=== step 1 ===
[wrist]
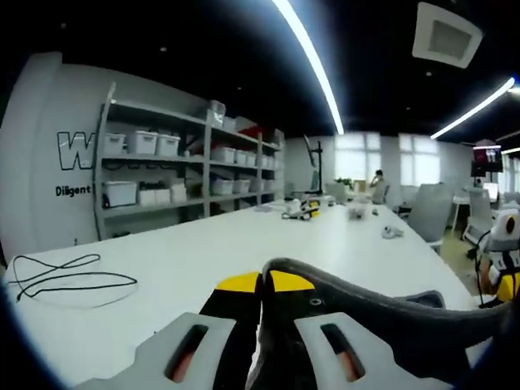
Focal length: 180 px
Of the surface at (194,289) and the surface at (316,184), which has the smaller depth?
the surface at (194,289)

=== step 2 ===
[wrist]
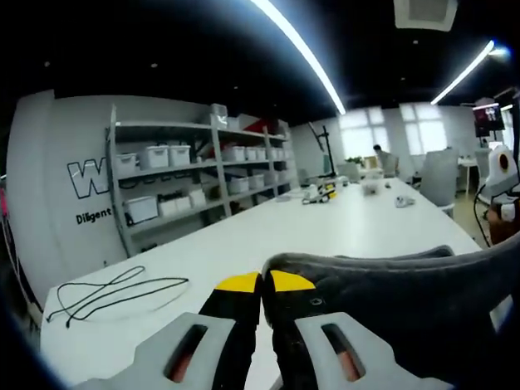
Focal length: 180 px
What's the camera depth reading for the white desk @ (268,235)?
2.3 ft

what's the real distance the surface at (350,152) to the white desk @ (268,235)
18.0 ft

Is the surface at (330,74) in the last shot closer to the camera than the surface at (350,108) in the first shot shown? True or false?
true

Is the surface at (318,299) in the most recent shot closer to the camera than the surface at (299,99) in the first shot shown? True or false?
true

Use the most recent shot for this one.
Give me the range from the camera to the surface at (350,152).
16.6 ft

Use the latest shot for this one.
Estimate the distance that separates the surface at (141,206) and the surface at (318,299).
7.2 ft

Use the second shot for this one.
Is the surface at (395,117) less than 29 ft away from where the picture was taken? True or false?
true

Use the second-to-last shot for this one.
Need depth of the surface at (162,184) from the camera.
7.9 ft

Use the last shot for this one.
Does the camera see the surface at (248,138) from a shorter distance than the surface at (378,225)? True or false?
false

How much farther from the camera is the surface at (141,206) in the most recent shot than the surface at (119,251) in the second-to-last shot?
4.2 ft

